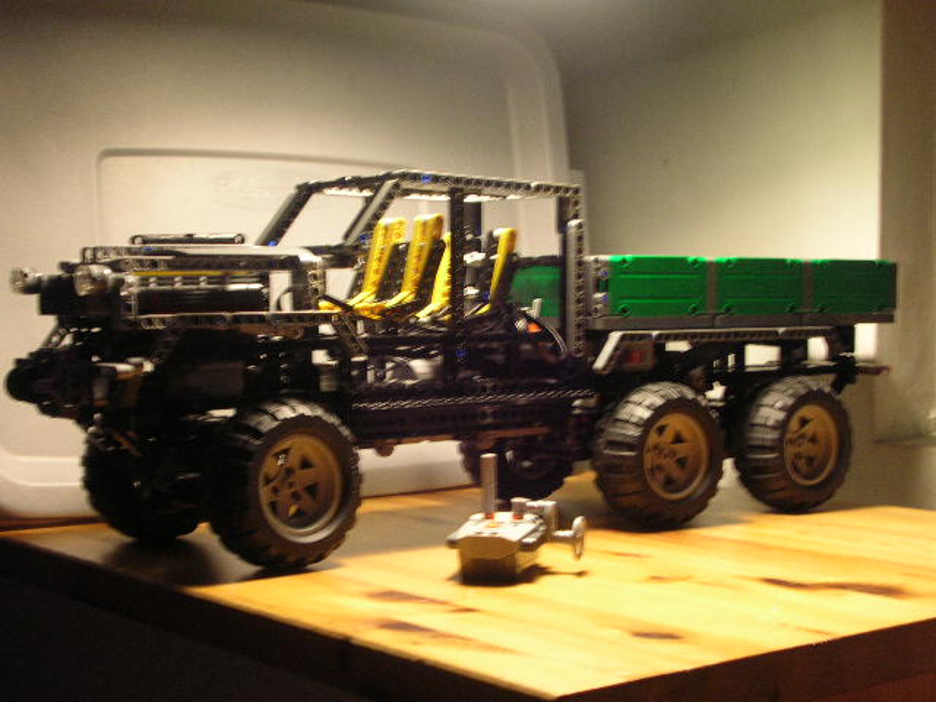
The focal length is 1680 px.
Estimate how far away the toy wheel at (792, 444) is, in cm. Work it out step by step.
Edges: (792, 376), (792, 512)
Actual span ~ 9.5 cm
Apparent span = 512 - 376 = 136 px
Distance = focal length * actual span / apparent span = 1680 * 9.5 / 136 = 117.4 cm
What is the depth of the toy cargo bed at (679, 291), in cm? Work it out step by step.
Edges: (510, 288), (896, 288)
Actual span ~ 28.1 cm
Apparent span = 896 - 510 = 386 px
Distance = focal length * actual span / apparent span = 1680 * 28.1 / 386 = 122.3 cm
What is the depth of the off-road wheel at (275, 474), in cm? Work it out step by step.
Edges: (285, 399), (284, 571)
Actual span ~ 9.6 cm
Apparent span = sqrt((285 - 284)**2 + (571 - 399)**2) = 172 px
Distance = focal length * actual span / apparent span = 1680 * 9.6 / 172 = 93.8 cm
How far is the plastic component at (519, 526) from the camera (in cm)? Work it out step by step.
Edges: (446, 538), (586, 538)
Actual span ~ 7.8 cm
Apparent span = 586 - 446 = 140 px
Distance = focal length * actual span / apparent span = 1680 * 7.8 / 140 = 93.6 cm
